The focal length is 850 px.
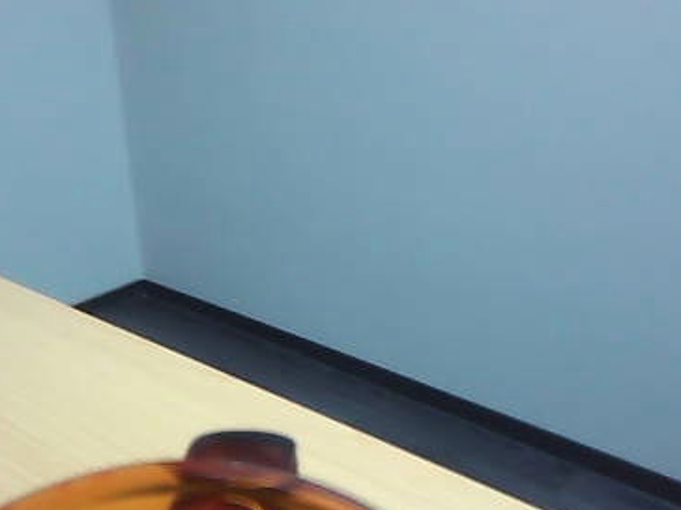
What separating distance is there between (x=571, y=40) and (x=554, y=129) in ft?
0.54

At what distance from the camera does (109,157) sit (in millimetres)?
2577

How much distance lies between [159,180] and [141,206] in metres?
0.16

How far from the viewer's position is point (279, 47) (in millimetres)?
2086

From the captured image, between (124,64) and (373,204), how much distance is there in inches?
37.23

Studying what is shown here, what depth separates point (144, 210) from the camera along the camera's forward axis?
2.66 meters

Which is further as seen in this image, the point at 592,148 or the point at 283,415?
the point at 592,148

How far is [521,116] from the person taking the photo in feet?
5.67

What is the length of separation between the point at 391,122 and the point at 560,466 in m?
0.86

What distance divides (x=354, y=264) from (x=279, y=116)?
16.29 inches

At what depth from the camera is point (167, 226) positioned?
2.62m

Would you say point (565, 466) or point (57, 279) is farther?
point (57, 279)

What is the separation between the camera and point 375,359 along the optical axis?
219.6cm

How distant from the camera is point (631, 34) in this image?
5.094ft

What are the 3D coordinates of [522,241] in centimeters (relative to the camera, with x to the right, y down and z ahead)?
(37.9, -2.6, 180.6)

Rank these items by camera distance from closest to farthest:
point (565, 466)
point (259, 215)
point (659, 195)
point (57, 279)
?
point (659, 195) < point (565, 466) < point (259, 215) < point (57, 279)

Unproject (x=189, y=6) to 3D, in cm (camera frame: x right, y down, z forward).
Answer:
(-39.1, -64.1, 224.6)

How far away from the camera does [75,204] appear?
2510mm

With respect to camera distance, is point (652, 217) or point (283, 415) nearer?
point (283, 415)

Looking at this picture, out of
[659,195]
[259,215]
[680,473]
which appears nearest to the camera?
[659,195]

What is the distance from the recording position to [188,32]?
2.28 meters

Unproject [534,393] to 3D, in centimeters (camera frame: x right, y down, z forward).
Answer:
(43.0, 30.9, 190.1)

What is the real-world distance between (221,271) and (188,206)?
0.22 m
